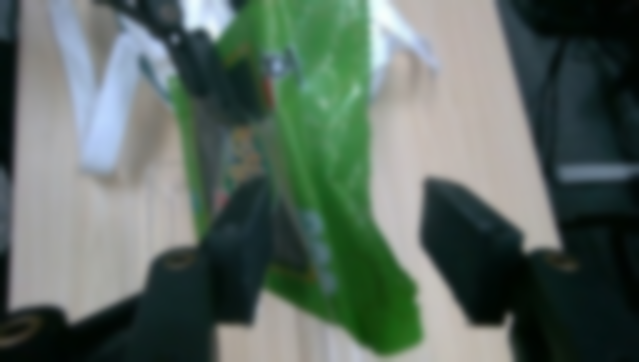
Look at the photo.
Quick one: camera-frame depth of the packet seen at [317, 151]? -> ~97 mm.
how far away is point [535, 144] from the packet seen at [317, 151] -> ~1464 mm.
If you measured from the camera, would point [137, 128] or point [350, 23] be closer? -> Point [350, 23].
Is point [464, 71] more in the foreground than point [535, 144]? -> Yes.
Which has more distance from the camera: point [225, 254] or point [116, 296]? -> Point [116, 296].
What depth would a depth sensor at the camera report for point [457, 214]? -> ~80 mm.
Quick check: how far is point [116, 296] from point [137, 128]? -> ~160 mm.
